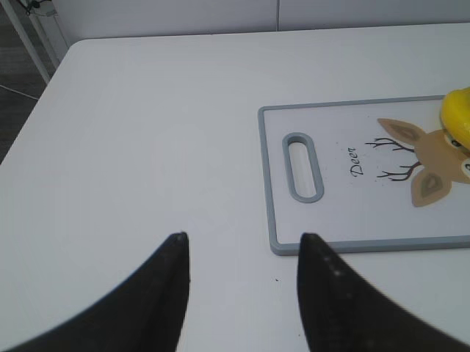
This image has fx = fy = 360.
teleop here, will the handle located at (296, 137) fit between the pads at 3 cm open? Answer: no
